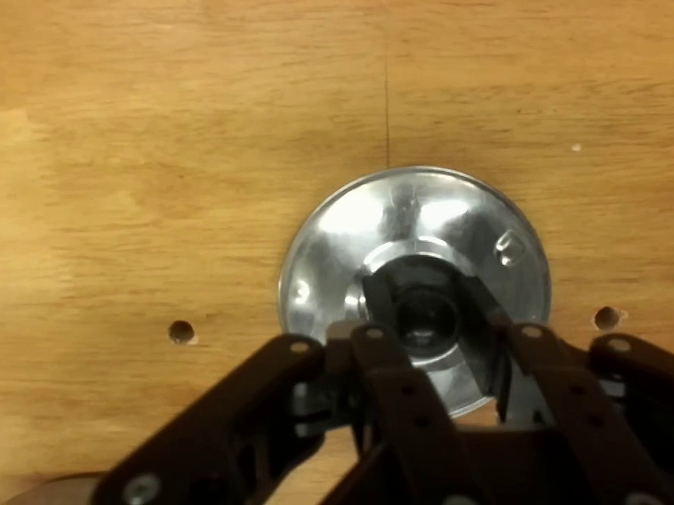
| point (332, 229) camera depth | 16.6 centimetres |
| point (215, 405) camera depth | 9.8 centimetres |
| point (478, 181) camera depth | 16.2 centimetres |
